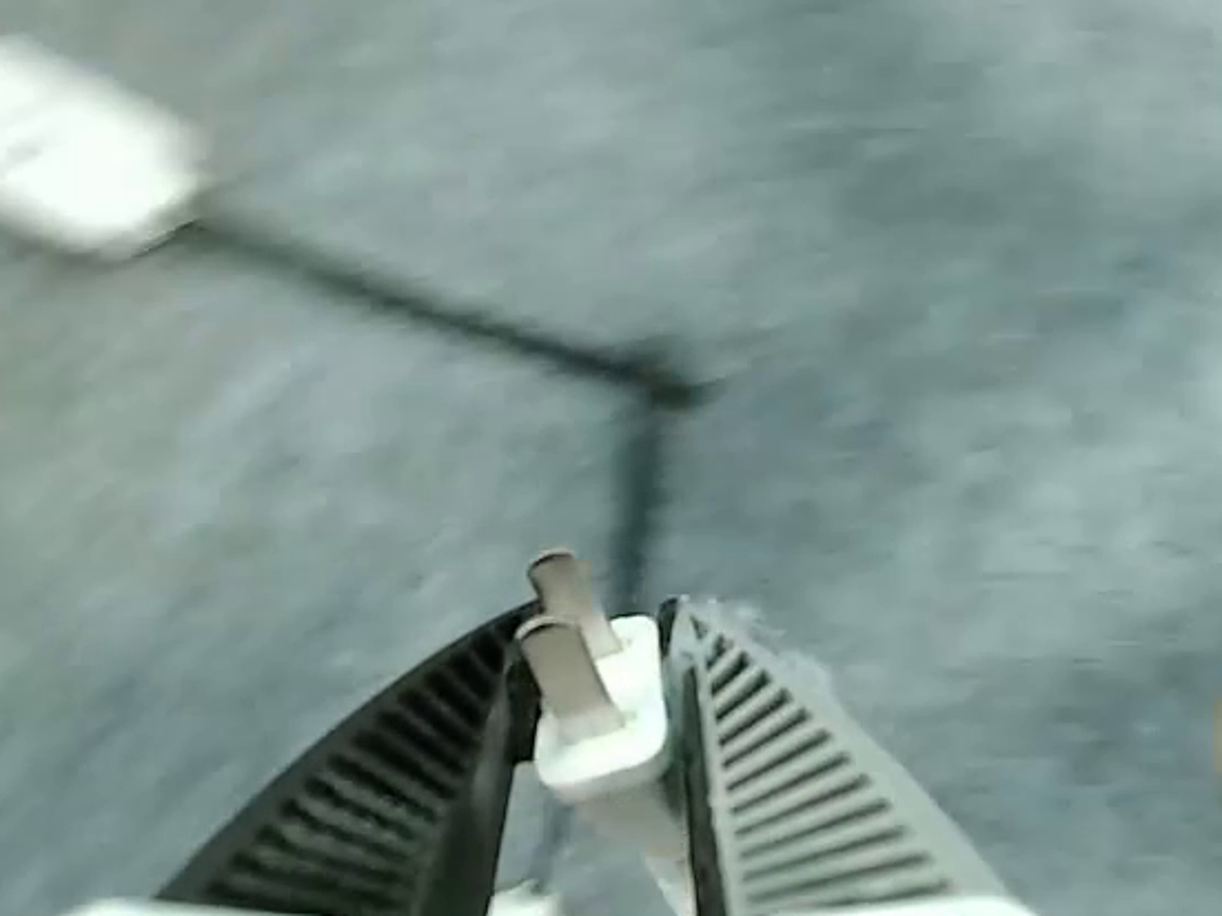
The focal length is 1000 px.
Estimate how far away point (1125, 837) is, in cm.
22.4
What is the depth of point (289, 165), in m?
0.237
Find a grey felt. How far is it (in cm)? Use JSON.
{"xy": [968, 216], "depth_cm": 22.1}
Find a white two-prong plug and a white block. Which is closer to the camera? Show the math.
White two-prong plug: pixel (602, 737), depth ≈ 11.8 cm
White block: pixel (29, 143), depth ≈ 24.3 cm
Comparison: 11.8 < 24.3
Closer: white two-prong plug
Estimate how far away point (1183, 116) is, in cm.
21.5
